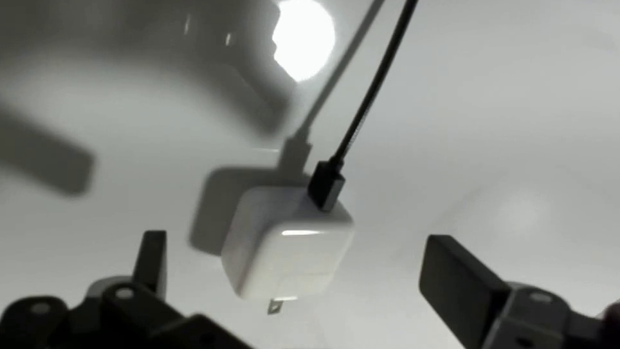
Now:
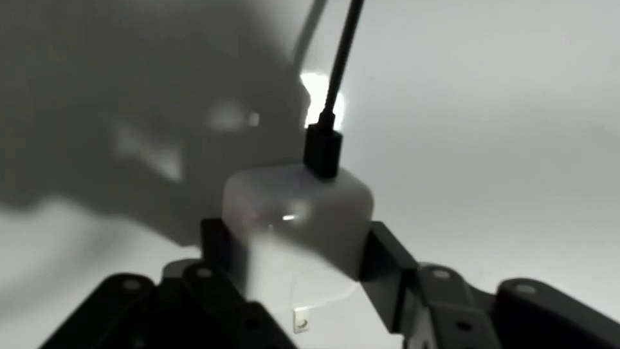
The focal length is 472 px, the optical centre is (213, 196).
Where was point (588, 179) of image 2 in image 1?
[534, 176]
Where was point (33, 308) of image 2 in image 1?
hidden
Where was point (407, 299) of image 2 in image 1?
on the gripper
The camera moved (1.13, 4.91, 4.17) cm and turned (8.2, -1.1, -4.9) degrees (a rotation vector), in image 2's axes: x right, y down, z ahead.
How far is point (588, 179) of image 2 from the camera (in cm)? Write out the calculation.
Match in image 1: (534, 176)
Lens distortion: small
Without the rotation = (534, 176) rotated by (-8.2, 1.1, 4.9) degrees = (548, 272)
Disparity in y = 272 - 179 = 93 px
Pixels from centre = 272 - 196 = 76 px
Depth = (focal length * move down - pixels from centre * move ahead) / disparity = (472 * 4.91 - 76 * 4.17) / 93 = (2317.52 - 316.92) / 93 = 2000.6 / 93 = 21.5 cm
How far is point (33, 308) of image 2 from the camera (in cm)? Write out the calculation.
Match in image 1: hidden, so can't triangulate
Depth ≈ 18.1 cm
